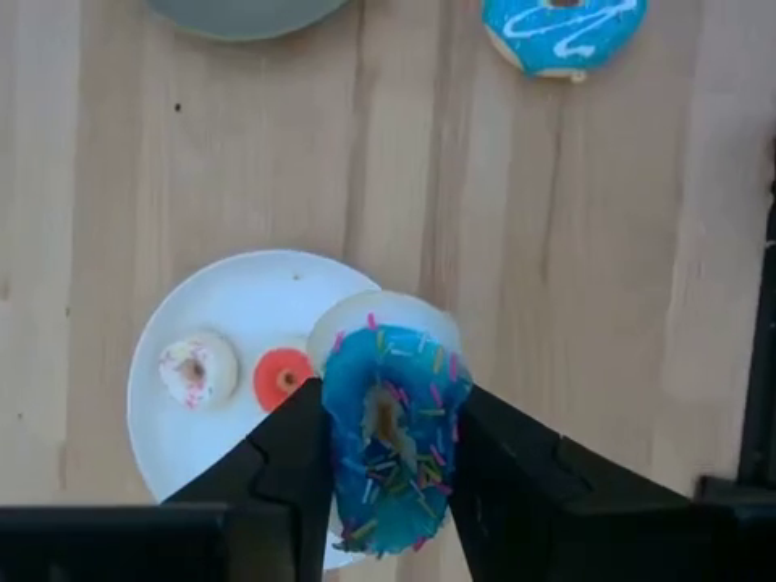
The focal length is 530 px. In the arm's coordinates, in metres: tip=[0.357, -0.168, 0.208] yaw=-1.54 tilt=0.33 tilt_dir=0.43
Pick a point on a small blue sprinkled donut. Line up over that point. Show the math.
Small blue sprinkled donut: pixel (388, 437)
Spot straight below the gripper: (378, 387)
Offset right in the image ≈ 0.003 m
Offset up in the image ≈ -0.004 m
Image right, in the arm's axes = (cos(yaw), sin(yaw)) = (cos(-1.54), sin(-1.54)) = (0.031, -1.000)
Image up, in the arm's axes = (-sin(yaw), cos(yaw)) = (1.000, 0.031)
Move = offset right * image right + offset up * image up = 0.003 * (0.031, -1.000) + (-0.004) * (1.000, 0.031) = (-0.004, -0.003) m
New position = tip + move = (0.357, -0.168) + (-0.004, -0.003) = (0.353, -0.171) m
Length of the move = sqrt((-0.004)^2 + (-0.003)^2) = 0.005 m
Lined up to begin with (within 0.02 m)? 0.005 < 0.02, so yes
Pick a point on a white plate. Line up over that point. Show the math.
White plate: pixel (198, 307)
Spot straight below the gripper: (378, 387)
Offset right in the image ≈ -0.122 m
Offset up in the image ≈ 0.003 m
Image right, in the arm's axes = (cos(yaw), sin(yaw)) = (cos(-1.54), sin(-1.54)) = (0.031, -1.000)
Image up, in the arm's axes = (-sin(yaw), cos(yaw)) = (1.000, 0.031)
Move = offset right * image right + offset up * image up = -0.122 * (0.031, -1.000) + 0.003 * (1.000, 0.031) = (-0.001, 0.122) m
New position = tip + move = (0.357, -0.168) + (-0.001, 0.122) = (0.356, -0.046) m
Length of the move = sqrt((-0.001)^2 + 0.122^2) = 0.122 m
Lined up to begin with (within 0.02 m)? 0.122 >= 0.02, so no
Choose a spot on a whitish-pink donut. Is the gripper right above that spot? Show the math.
Whitish-pink donut: pixel (198, 371)
Spot straight below the gripper: (378, 387)
Offset right in the image ≈ -0.121 m
Offset up in the image ≈ -0.036 m, ignoring height (the point only appears above the landing spot because of the viewpoint)
Image right, in the arm's axes = (cos(yaw), sin(yaw)) = (cos(-1.54), sin(-1.54)) = (0.031, -1.000)
Image up, in the arm's axes = (-sin(yaw), cos(yaw)) = (1.000, 0.031)
Move = offset right * image right + offset up * image up = -0.121 * (0.031, -1.000) + (-0.036) * (1.000, 0.031) = (-0.040, 0.120) m
New position = tip + move = (0.357, -0.168) + (-0.040, 0.120) = (0.317, -0.048) m
Length of the move = sqrt((-0.040)^2 + 0.120^2) = 0.126 m
Lined up (within 0.02 m)? 0.126 >= 0.02, so no
